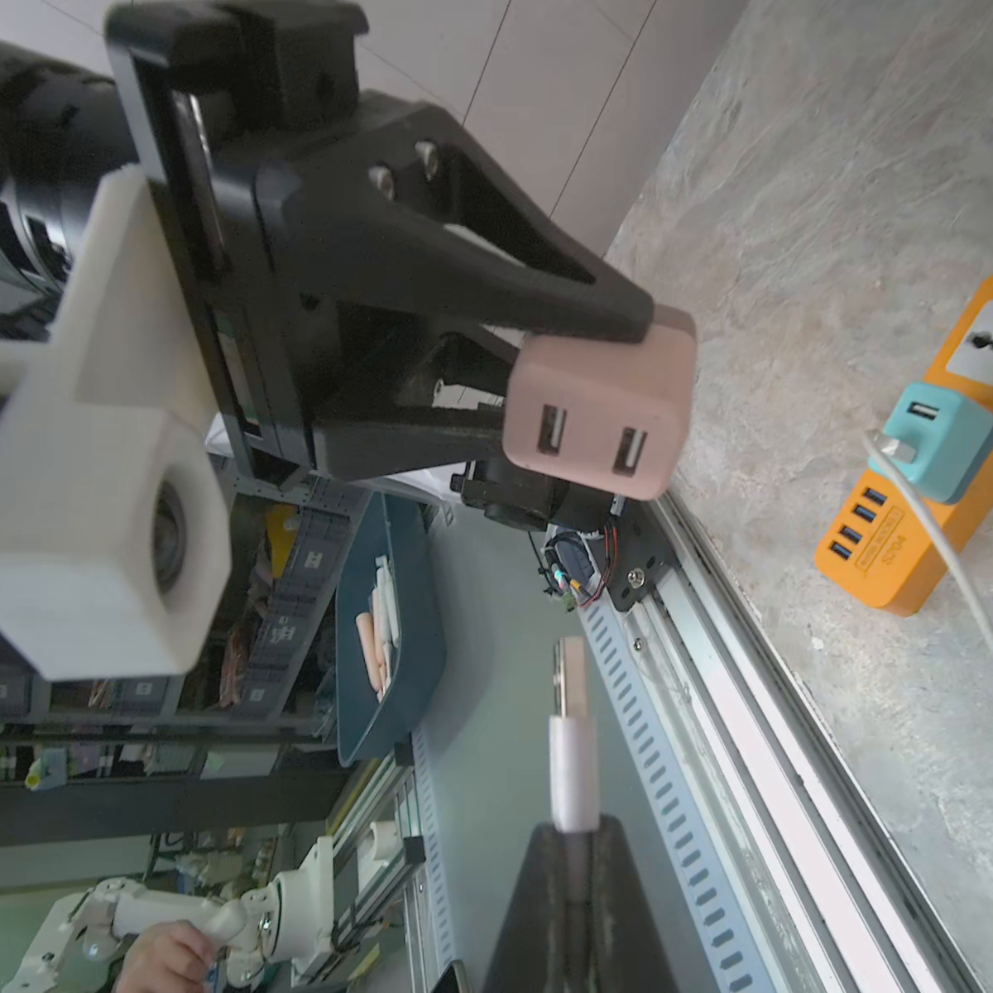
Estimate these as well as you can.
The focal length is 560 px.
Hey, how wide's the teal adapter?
around 46 millimetres
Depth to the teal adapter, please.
around 233 millimetres
